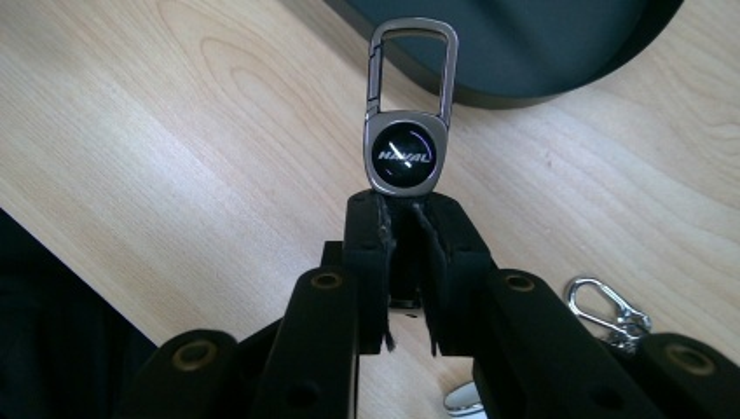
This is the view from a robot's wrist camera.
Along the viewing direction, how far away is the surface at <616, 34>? 0.186 m
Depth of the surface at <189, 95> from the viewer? 0.195 m
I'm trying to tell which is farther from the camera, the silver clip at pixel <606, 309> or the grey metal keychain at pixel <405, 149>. the silver clip
